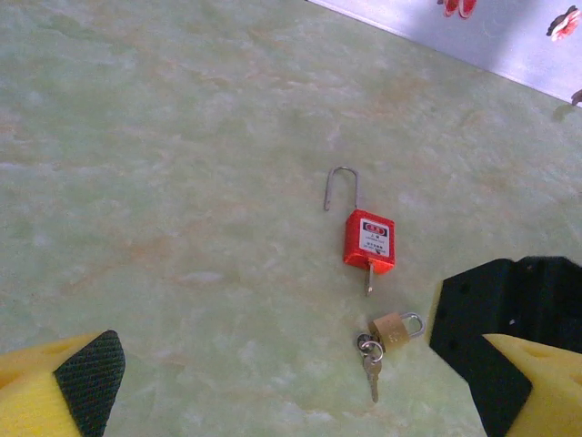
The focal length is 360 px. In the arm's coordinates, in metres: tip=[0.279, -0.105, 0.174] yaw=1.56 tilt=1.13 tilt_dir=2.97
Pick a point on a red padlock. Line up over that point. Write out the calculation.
Red padlock: pixel (368, 238)
Where the gripper would land: (212, 401)
Offset right in the image ≈ 0.108 m
Offset up in the image ≈ 0.124 m
Image right, in the arm's axes = (cos(yaw), sin(yaw)) = (cos(1.56), sin(1.56)) = (0.011, 1.000)
Image up, in the arm's axes = (-sin(yaw), cos(yaw)) = (-1.000, 0.011)
Move = offset right · image right + offset up · image up = 0.108 · (0.011, 1.000) + 0.124 · (-1.000, 0.011) = (-0.123, 0.109) m
Goal = tip + move = (0.279, -0.105) + (-0.123, 0.109) = (0.156, 0.004) m
Length of the move = √((-0.123)² + 0.109²) = 0.164 m
Lined up to begin with (within 0.02 m)? 0.164 ≥ 0.02, so no
